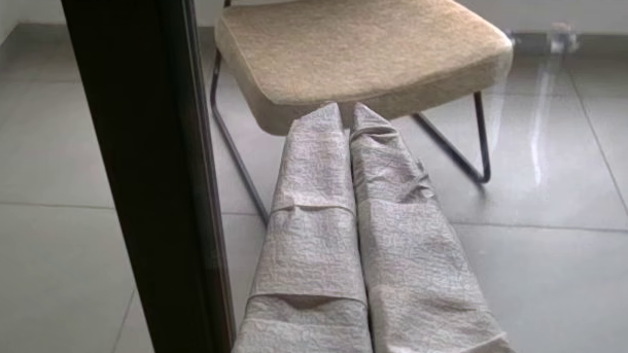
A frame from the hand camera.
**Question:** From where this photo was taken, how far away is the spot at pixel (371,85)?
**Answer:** 142 cm

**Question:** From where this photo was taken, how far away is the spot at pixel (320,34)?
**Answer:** 160 cm

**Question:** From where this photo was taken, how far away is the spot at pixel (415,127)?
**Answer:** 190 cm

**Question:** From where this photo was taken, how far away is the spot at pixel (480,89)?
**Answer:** 151 cm

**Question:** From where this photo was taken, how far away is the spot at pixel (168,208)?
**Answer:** 68 cm

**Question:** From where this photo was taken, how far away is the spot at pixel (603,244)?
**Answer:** 158 cm

